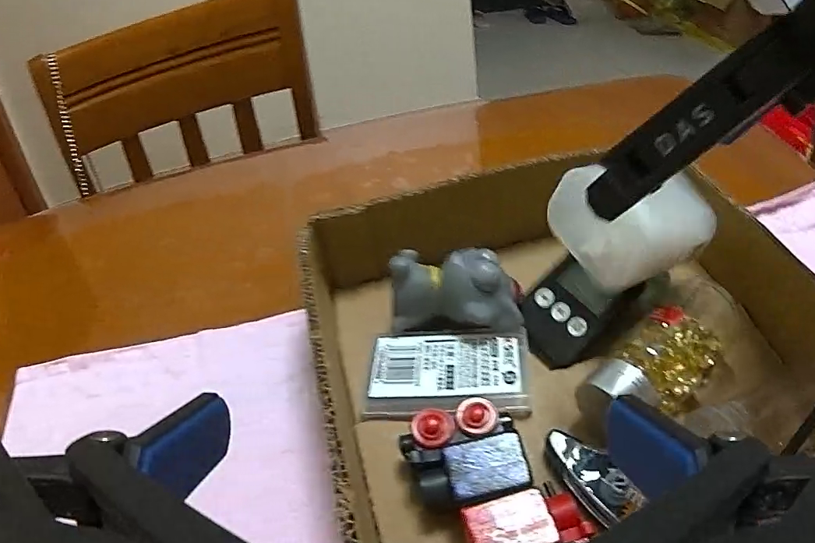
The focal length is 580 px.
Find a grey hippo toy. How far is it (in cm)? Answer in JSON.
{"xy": [470, 291], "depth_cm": 31.6}
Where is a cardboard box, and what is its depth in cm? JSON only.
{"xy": [495, 211], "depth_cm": 38.5}
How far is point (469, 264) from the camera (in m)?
0.32
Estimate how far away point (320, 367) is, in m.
0.26
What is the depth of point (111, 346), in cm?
38.7
